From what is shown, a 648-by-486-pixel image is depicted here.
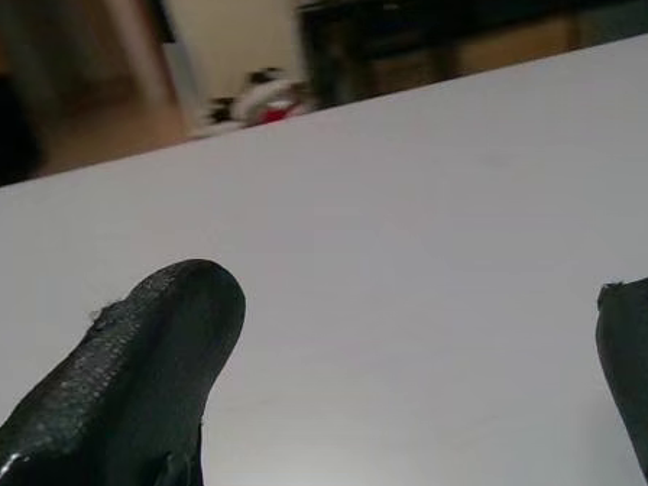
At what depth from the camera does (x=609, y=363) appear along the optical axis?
0.307 ft

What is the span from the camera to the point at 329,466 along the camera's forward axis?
9.31 inches

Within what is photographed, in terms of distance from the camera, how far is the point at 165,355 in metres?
0.075

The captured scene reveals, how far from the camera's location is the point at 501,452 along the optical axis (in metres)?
0.221

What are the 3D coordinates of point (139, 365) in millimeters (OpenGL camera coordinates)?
(-21, -14, -69)

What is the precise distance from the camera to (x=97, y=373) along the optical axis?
66 mm

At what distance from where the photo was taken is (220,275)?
3.77 inches

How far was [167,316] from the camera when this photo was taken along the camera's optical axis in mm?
78

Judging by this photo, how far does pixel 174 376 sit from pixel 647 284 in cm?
6.7

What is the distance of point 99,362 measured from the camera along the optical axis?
6.8cm

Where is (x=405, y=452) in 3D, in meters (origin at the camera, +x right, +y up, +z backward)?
(0.032, -0.083, -0.232)

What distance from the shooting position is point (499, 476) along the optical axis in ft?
0.695

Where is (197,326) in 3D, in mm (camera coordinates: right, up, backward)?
(-18, -12, -86)
